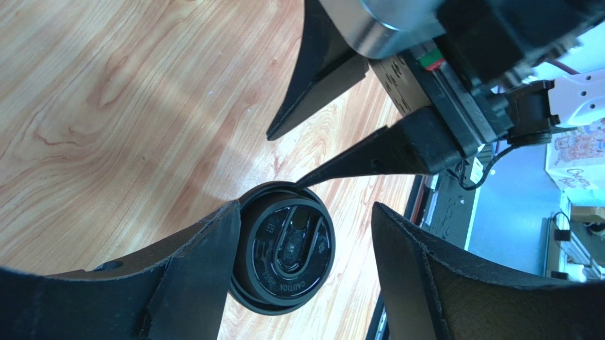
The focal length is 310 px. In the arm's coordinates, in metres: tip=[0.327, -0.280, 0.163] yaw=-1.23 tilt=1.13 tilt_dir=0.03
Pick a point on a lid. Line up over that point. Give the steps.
Lid: pixel (284, 248)
Where the gripper would land: (264, 214)
Offset right in the image ≈ 0.018 m
Offset up in the image ≈ -0.021 m
Image right, in the arm's axes = (cos(yaw), sin(yaw)) = (cos(-1.23), sin(-1.23)) = (0.334, -0.942)
Image up, in the arm's axes = (-sin(yaw), cos(yaw)) = (0.942, 0.334)
Move = offset right * image right + offset up * image up = 0.018 * (0.334, -0.942) + (-0.021) * (0.942, 0.334) = (-0.014, -0.024) m
New position = tip + move = (0.327, -0.280) + (-0.014, -0.024) = (0.313, -0.304) m
Length of the move = sqrt((-0.014)^2 + (-0.024)^2) = 0.028 m
Lined up before the move (within 0.02 m)? 0.028 >= 0.02, so no
